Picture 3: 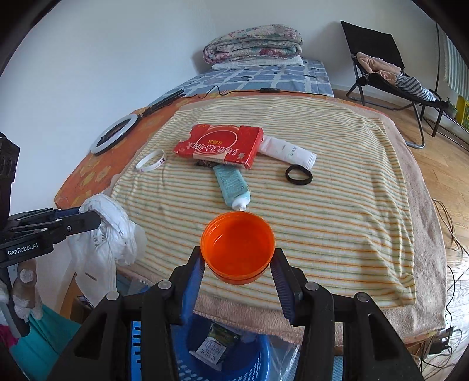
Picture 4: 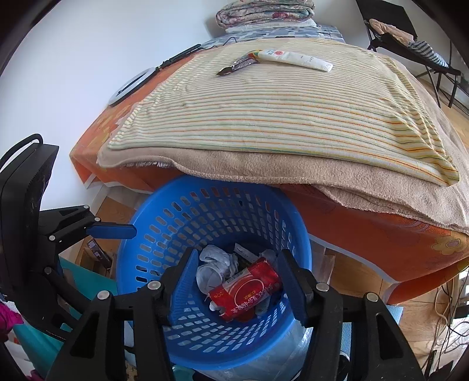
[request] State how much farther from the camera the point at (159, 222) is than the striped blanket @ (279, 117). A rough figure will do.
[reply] Roughly 0.10 metres
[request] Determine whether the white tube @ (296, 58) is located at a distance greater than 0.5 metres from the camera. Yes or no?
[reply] No
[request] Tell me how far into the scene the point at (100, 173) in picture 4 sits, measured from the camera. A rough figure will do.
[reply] Roughly 0.49 metres
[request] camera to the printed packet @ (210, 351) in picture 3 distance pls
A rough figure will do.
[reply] Roughly 0.34 metres
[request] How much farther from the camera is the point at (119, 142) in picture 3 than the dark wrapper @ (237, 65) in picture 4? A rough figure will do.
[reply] 0.28 metres
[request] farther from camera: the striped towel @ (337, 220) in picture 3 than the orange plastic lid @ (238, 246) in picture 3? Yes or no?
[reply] Yes
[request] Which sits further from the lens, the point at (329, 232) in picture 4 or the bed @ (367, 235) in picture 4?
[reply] The point at (329, 232) in picture 4
